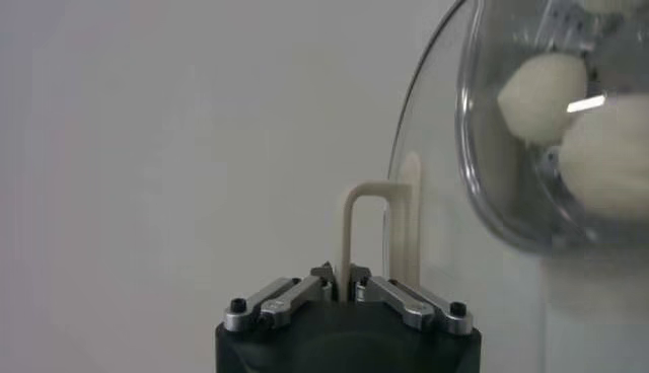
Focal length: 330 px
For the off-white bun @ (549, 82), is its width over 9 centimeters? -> No.
